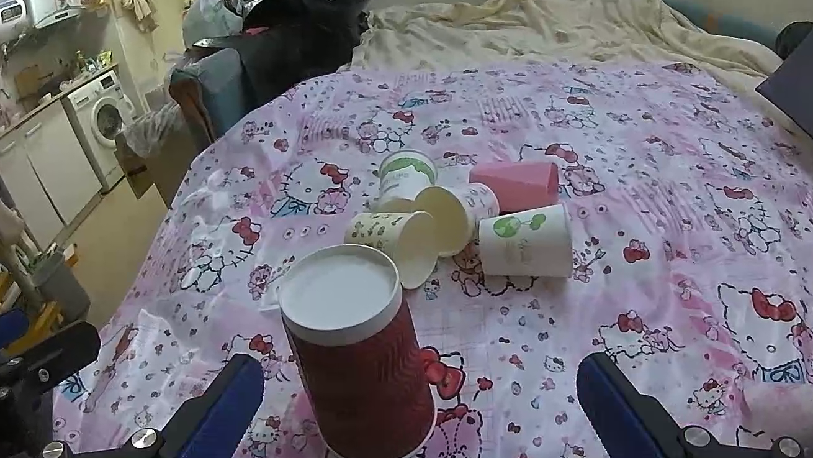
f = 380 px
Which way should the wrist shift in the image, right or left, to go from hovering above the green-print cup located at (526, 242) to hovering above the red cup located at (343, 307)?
left
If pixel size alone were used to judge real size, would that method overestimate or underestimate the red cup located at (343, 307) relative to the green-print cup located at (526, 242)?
overestimate
